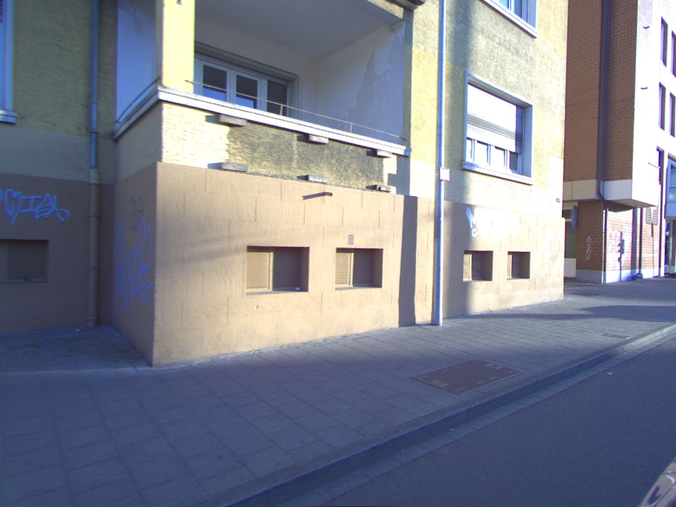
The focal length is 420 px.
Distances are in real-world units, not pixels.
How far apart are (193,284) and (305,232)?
165 centimetres

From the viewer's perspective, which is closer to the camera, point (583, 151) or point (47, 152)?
point (47, 152)

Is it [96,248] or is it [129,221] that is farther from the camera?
[96,248]

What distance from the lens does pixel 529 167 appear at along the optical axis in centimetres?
973

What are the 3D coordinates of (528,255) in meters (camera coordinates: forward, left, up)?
(9.80, -4.53, -0.04)

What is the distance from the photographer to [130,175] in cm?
571

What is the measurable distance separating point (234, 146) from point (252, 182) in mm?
470

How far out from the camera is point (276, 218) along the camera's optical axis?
218 inches

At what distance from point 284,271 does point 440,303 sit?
288 cm

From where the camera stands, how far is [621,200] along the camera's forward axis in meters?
17.4

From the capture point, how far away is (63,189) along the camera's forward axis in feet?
20.4

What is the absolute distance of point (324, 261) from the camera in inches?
237

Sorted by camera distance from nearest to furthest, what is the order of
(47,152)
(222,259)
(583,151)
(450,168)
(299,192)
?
(222,259) < (299,192) < (47,152) < (450,168) < (583,151)

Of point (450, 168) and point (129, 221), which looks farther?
point (450, 168)

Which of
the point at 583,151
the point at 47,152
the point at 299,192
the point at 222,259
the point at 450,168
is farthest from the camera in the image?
the point at 583,151

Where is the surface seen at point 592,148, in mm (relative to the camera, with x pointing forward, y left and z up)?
(16126, -10050, 3972)

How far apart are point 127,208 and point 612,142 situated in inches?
697

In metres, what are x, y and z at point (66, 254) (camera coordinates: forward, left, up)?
(6.28, 3.97, -0.02)

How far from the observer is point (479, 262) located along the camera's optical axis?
876 centimetres

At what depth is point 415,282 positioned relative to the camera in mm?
7215

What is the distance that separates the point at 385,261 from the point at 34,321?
515 centimetres

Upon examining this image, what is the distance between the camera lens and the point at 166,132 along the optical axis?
471cm

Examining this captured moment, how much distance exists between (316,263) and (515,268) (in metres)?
5.79
